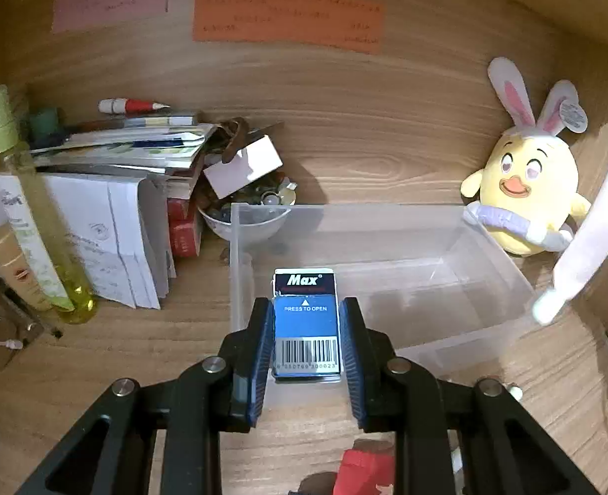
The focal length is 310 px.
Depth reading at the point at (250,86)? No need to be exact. 12 inches
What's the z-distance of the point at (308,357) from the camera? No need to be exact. 4 inches
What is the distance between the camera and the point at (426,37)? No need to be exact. 11 inches
